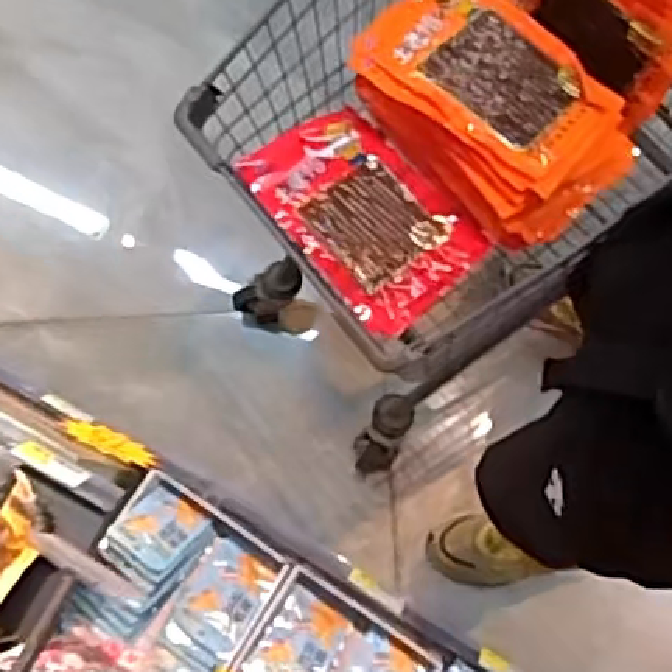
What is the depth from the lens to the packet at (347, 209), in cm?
111.6
